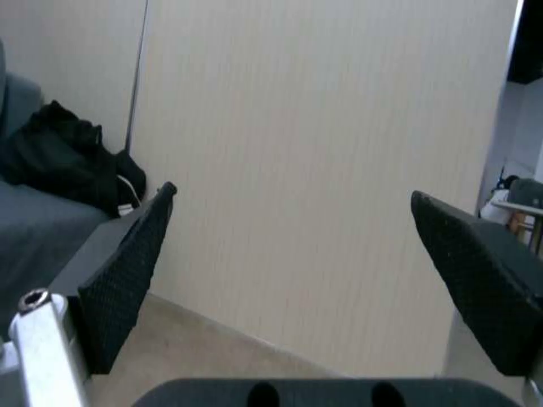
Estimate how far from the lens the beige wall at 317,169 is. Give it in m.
0.996 m
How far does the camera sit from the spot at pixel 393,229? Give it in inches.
37.9 in
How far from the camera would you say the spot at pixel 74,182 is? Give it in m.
0.881 m
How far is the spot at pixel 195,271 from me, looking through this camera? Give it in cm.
109.4 cm
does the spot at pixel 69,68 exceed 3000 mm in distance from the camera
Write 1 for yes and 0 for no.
0
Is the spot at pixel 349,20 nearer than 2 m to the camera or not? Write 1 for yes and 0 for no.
1
